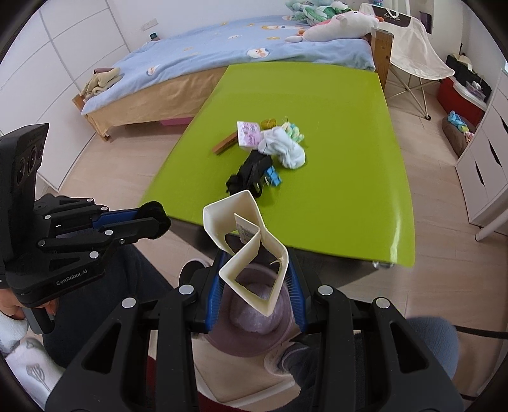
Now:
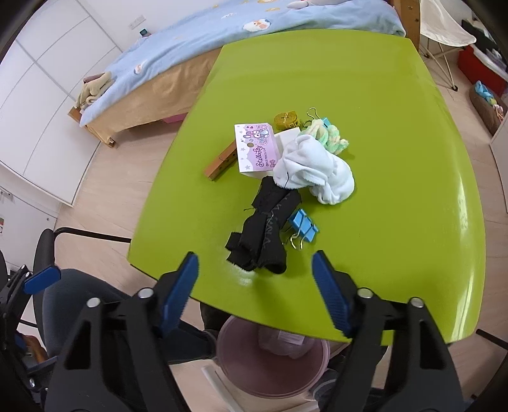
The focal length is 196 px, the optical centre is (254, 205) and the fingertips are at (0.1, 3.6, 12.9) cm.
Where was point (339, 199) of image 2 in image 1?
[295, 166]
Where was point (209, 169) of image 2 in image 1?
[215, 148]
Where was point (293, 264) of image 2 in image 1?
[265, 197]
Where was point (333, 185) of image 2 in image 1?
[292, 156]
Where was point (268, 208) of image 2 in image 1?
[254, 162]
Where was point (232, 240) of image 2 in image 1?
[231, 178]
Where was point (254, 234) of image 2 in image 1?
[245, 171]
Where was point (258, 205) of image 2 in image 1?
[247, 161]
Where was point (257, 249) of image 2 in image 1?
[247, 177]
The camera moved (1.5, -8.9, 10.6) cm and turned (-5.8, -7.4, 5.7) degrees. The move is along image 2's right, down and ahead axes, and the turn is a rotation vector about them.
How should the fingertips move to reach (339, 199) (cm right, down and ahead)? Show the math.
In image 1: (295, 166)
Lens distortion: small
Without the rotation = (295, 166) rotated by (5.8, 7.4, -5.7) degrees = (318, 138)
Shift in y = 138 - 199 = -61 px
Pixels from centre = 138 - 205 = -67 px
Depth = (focal length * move down - pixels from centre * move ahead) / shift = (196 * (-8.9) - (-67) * 10.6) / (-61) = (-1744.4 - (-710.2)) / (-61) = -1034.2 / (-61) = 17.0 cm
Right of the camera ~ 7.9 cm
Down from the camera ~ -0.5 cm
Offset = (right, down, depth) - fingertips = (7.9, -0.5, 17.0) - (0.1, 3.6, 12.9) = (7.8, -4.1, 4.1) cm
Between the fingers? no
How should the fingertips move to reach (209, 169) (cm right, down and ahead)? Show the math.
In image 1: (215, 148)
Lens distortion: too large to triangulate
Depth by eye ~ 21.6 cm
Right of the camera ~ -5.1 cm
Down from the camera ~ -4.2 cm
Offset = (right, down, depth) - fingertips = (-5.1, -4.2, 21.6) - (0.1, 3.6, 12.9) = (-5.2, -7.8, 8.7) cm
Between the fingers? no
